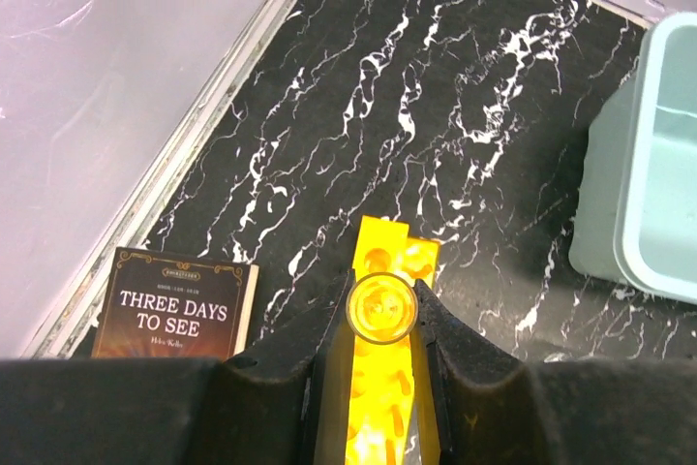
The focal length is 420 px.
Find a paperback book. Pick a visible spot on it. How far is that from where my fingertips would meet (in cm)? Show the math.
Where the fingertips would meet: at (381, 286), depth ≈ 14.9 cm
Paperback book: at (174, 310), depth ≈ 40.6 cm
Forward = object depth - fingertip depth = 40.6 - 14.9 = 25.7 cm
Right of the fingertips ≈ -20.6 cm
Down from the fingertips ≈ 5.4 cm
Distance = sqrt(forward^2 + right^2 + down^2) = sqrt(25.7^2 + (-20.6)^2 + 5.4^2) = 33.4 cm
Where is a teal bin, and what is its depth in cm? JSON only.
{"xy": [629, 194], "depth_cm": 28.9}
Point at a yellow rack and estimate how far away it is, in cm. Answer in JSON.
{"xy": [382, 426], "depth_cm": 38.7}
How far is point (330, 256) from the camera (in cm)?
42.6
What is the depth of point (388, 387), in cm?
39.2
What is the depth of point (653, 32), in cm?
30.8
